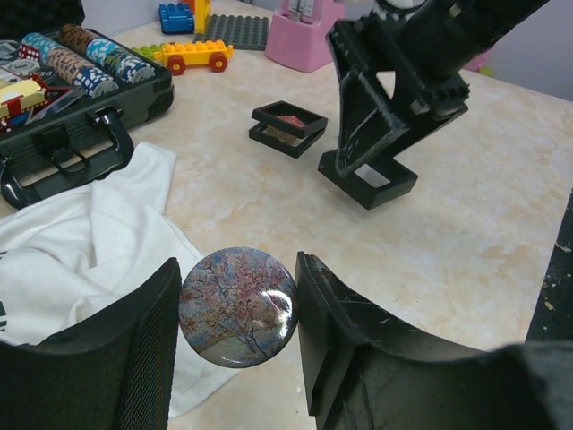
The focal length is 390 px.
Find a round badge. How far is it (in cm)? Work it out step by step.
Location: (239, 317)
Endpoints: (238, 247), (238, 367)
Span in pixels = 367 - 247 = 120 px
Real span ~ 4.2 cm
Distance from the camera = focal length * real span / span in pixels = 390 * 4.2 / 120 = 13.7 cm
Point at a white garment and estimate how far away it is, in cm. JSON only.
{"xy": [78, 248], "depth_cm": 31.9}
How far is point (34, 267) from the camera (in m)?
0.283
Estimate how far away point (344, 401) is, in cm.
8.0
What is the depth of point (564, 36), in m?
0.585
